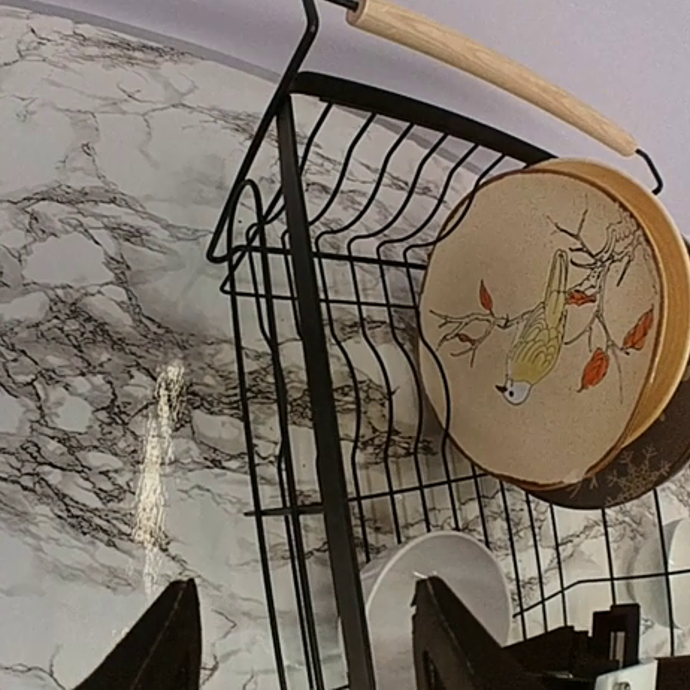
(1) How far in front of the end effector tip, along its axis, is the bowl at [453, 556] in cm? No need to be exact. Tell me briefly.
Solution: 15 cm more.
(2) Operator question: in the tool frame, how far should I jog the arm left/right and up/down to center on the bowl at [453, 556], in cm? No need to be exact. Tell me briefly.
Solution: Move 9 cm right and 16 cm down.
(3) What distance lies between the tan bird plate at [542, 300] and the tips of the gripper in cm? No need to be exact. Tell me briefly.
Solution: That's about 25 cm.
